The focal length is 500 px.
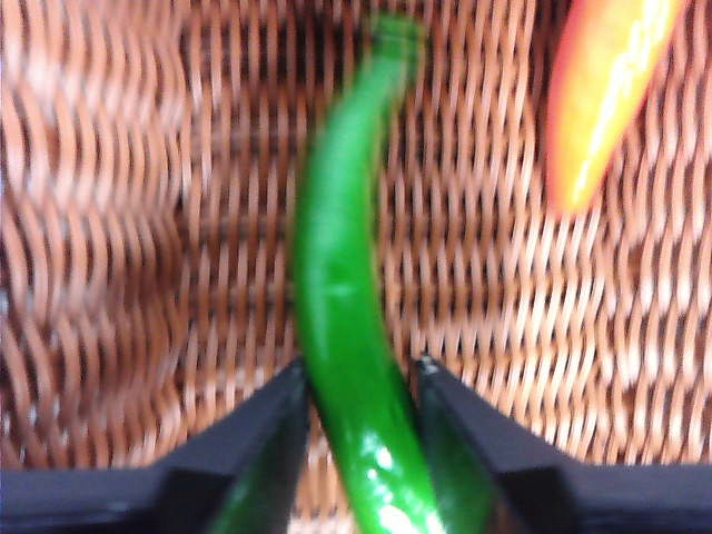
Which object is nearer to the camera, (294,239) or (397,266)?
(294,239)

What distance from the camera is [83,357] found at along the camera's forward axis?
0.112 meters

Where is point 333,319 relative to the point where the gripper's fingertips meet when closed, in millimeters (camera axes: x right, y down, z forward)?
(-7, -15, -18)

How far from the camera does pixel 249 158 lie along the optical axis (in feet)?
0.476

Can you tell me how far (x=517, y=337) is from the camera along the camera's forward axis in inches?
6.26

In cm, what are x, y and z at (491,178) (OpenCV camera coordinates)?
(3.9, -2.8, 15.7)

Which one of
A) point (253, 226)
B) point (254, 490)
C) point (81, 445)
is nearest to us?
point (254, 490)

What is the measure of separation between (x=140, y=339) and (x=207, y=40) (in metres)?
0.085

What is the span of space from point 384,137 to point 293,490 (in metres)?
0.099

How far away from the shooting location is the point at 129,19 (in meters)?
0.125

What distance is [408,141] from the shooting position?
153 mm

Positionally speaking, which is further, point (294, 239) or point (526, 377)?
point (526, 377)

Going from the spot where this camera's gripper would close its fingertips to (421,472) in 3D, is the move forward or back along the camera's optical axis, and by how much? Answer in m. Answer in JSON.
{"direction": "back", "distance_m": 0.023}

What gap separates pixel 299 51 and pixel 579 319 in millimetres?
118

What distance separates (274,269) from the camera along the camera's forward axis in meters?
0.147

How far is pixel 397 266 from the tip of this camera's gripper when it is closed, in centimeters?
3.6

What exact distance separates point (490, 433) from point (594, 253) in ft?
0.306

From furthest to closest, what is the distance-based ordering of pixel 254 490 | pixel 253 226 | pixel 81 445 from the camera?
1. pixel 253 226
2. pixel 81 445
3. pixel 254 490

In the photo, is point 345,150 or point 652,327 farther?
point 652,327

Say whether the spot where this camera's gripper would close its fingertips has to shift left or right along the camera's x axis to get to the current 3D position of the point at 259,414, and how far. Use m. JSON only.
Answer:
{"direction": "left", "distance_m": 0.020}

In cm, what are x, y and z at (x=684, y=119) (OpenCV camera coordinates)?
(9.1, -4.2, 14.3)

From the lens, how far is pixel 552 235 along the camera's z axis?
0.159 meters

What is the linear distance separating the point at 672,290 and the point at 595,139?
0.051 m

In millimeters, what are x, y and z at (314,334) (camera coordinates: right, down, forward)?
(-11, 15, 116)

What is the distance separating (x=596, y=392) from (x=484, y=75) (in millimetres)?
106

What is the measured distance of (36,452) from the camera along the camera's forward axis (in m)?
0.102

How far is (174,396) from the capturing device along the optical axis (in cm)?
14.2
